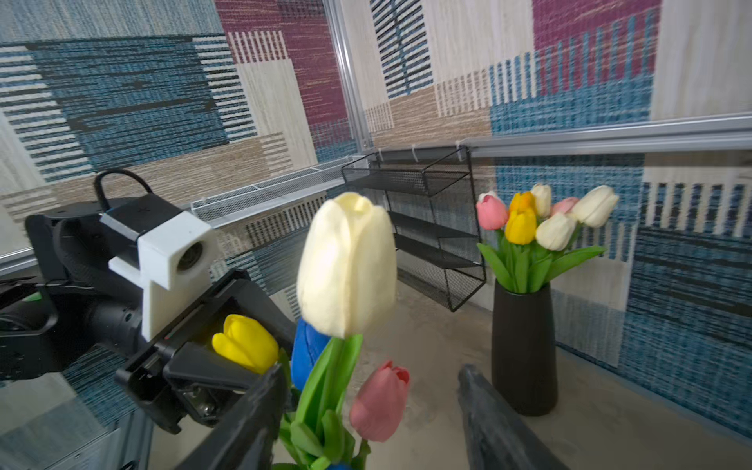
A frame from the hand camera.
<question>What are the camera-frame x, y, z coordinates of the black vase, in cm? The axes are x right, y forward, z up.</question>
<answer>(22.0, 38.4, -15.2)</answer>
